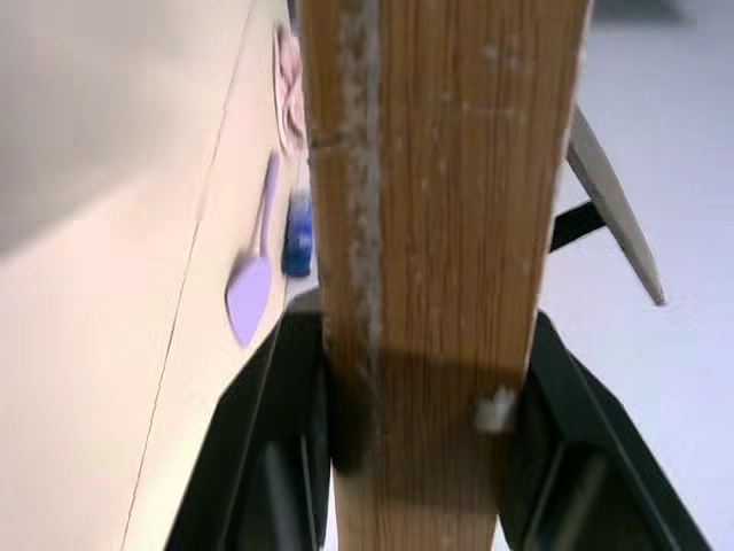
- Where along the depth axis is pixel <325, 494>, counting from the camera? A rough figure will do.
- About 7 centimeters from the camera.
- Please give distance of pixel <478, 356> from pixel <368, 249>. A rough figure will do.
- It comes to 2 centimeters.
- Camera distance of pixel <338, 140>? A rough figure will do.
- It's about 6 centimeters away.
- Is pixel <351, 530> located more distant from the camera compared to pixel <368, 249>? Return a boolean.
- True
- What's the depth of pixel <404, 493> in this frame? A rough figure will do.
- Close to 8 centimeters.
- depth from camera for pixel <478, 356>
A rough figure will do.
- Its depth is about 6 centimeters.
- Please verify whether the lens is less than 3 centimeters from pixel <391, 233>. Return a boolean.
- False
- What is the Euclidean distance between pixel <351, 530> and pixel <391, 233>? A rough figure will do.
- The distance is about 6 centimeters.
